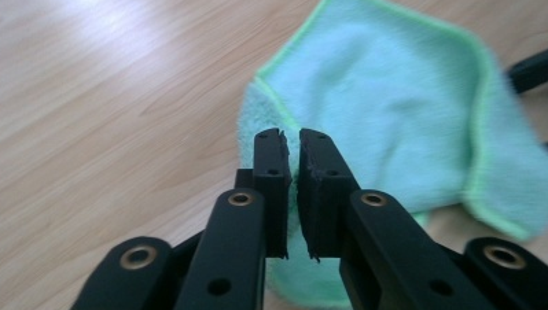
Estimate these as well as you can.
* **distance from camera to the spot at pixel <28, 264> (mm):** 156
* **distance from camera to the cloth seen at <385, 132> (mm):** 184
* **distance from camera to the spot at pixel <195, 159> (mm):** 187
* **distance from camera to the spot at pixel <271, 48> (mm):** 236
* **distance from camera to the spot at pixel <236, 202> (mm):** 73
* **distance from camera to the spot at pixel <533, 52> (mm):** 237
